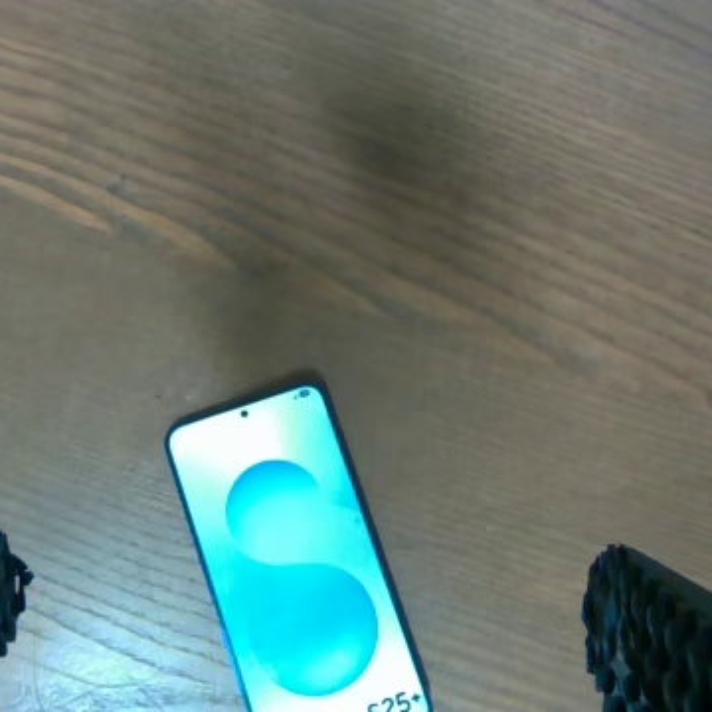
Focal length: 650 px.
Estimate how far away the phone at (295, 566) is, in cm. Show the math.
True size ≈ 7.5 cm
Endpoints: (211, 595), (376, 540)
Size in pixels = √((376 − 211)² + (595 − 540)²) = 174 px
Distance from the camera = focal length × true size / size in pixels = 650 × 7.5 / 174 = 28.0 cm
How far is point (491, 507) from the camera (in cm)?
29.9
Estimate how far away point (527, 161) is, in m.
0.33
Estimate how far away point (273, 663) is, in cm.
27.2
